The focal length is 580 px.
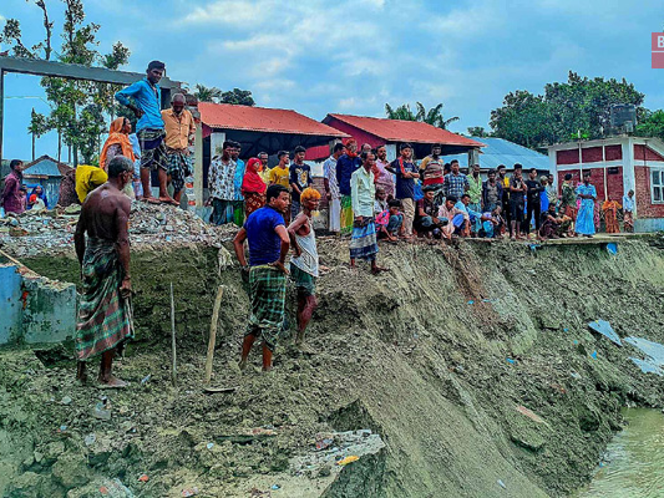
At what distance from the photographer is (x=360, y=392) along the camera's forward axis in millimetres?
4727

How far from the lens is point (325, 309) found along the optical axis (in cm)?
648

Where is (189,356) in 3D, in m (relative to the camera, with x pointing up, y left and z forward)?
(-1.01, 1.33, 5.44)

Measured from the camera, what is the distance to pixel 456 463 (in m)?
4.88

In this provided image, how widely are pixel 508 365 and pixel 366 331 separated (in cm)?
273

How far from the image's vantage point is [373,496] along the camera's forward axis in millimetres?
3634

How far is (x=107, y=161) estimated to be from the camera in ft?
21.6

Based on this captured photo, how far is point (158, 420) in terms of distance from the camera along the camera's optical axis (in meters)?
4.08

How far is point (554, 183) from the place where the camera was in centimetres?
2725

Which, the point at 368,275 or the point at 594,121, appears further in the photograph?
the point at 594,121

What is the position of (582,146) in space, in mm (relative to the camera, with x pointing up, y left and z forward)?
(4545, -11079, 25223)

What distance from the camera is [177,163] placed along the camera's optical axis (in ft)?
24.4

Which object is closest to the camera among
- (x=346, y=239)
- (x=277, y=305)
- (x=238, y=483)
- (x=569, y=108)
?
(x=238, y=483)

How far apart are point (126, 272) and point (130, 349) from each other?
47.4 inches

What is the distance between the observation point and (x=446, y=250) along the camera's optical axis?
31.0ft

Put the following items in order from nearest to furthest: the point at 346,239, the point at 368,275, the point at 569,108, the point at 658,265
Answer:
1. the point at 368,275
2. the point at 346,239
3. the point at 658,265
4. the point at 569,108

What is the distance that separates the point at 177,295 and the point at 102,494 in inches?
94.6

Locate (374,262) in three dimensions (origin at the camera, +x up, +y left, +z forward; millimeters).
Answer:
(-171, -556, 7510)

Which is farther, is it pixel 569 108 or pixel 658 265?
pixel 569 108

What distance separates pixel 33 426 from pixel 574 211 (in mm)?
14708

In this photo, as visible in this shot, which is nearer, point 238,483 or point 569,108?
point 238,483

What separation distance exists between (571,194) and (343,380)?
1138 cm

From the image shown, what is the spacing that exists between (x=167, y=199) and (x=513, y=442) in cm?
488
